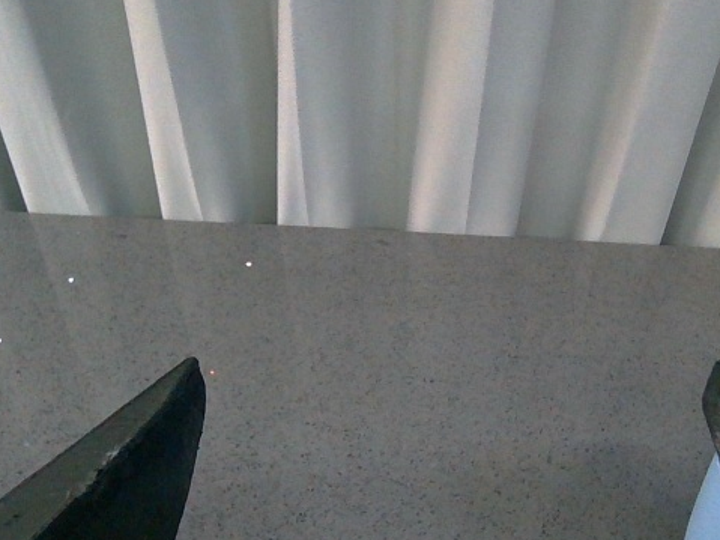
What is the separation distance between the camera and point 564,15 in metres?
0.54

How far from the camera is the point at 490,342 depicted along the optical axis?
1.706 feet

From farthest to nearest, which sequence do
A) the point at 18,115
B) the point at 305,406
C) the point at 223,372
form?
1. the point at 18,115
2. the point at 223,372
3. the point at 305,406

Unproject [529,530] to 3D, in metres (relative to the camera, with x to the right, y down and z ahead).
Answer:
(0.106, 0.162, 0.370)

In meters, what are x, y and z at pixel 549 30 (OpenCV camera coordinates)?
(0.176, -0.222, 0.540)

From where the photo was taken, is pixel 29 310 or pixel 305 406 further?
pixel 29 310

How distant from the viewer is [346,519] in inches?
14.91

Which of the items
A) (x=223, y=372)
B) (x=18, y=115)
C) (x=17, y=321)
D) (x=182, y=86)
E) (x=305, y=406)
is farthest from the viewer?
(x=18, y=115)

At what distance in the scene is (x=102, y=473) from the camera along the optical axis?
0.241ft

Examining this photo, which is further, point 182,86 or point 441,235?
point 441,235

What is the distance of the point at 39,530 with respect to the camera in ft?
0.21

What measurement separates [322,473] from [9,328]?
0.32 meters

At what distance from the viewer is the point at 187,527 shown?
0.38 m

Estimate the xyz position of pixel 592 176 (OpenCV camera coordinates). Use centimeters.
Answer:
(25.2, -10.1, 63.3)

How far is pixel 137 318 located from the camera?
1.794ft

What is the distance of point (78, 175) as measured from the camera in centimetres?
66.9

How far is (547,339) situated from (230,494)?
0.958ft

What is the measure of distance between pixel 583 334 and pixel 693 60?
10.77 inches

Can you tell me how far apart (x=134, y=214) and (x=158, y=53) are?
0.23 meters

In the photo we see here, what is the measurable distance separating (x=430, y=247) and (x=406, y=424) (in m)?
0.26

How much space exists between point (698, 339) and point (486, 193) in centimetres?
25.3

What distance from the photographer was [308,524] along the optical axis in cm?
37.6

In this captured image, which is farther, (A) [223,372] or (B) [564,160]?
(B) [564,160]
